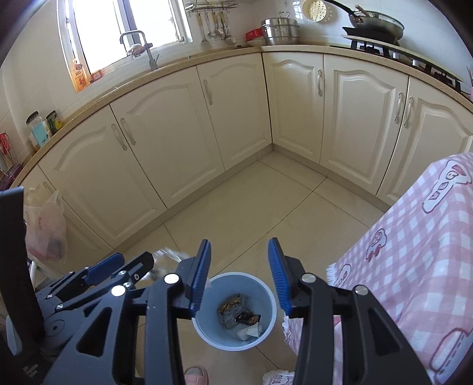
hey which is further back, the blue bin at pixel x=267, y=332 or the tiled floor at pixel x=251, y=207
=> the tiled floor
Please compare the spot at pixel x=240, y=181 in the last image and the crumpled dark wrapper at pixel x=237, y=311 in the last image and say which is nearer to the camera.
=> the crumpled dark wrapper at pixel x=237, y=311 in the last image
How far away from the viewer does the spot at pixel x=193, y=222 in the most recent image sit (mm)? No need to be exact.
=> around 1024mm
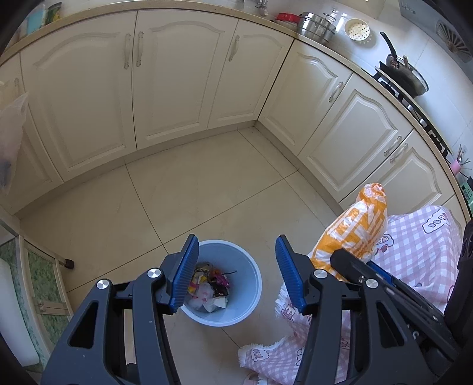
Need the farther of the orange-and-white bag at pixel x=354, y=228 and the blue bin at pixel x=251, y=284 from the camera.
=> the blue bin
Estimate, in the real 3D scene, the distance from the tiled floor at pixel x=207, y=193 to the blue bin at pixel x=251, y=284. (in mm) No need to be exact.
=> around 522mm
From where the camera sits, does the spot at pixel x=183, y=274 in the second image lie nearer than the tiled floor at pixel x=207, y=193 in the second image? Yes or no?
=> yes
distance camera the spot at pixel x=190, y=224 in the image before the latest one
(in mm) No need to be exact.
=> around 1016mm
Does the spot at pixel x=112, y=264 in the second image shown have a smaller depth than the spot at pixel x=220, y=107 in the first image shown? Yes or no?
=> yes
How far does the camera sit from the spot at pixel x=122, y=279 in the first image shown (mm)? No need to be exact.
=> around 100mm
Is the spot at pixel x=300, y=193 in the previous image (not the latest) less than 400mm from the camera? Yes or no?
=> no
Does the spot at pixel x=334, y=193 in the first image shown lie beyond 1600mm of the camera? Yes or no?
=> no
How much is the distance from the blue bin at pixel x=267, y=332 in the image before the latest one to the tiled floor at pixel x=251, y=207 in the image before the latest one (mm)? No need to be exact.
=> around 715mm
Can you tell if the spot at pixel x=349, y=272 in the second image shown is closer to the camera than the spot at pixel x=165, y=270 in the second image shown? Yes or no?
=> no
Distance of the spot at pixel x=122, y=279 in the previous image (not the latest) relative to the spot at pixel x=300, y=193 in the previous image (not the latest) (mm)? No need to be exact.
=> around 1039mm
